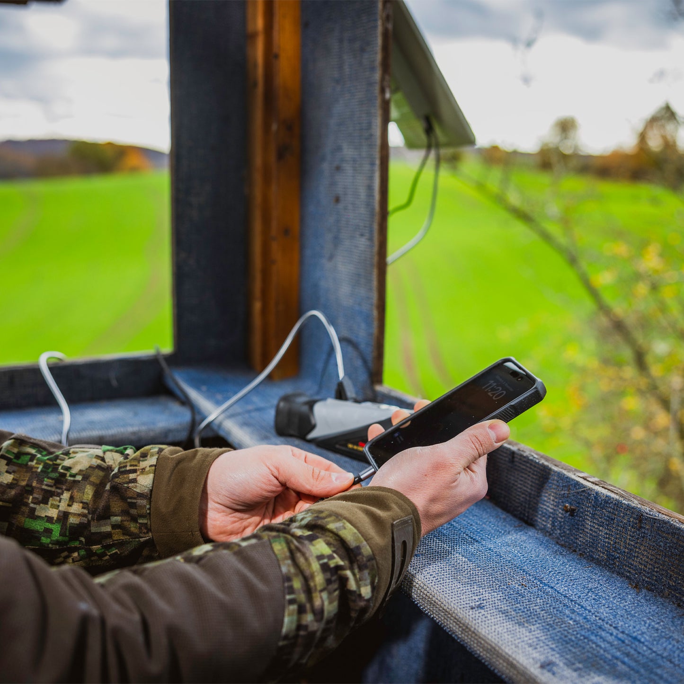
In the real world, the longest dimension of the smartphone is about 6 in.
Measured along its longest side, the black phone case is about 6 in.
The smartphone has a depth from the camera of 26 in.
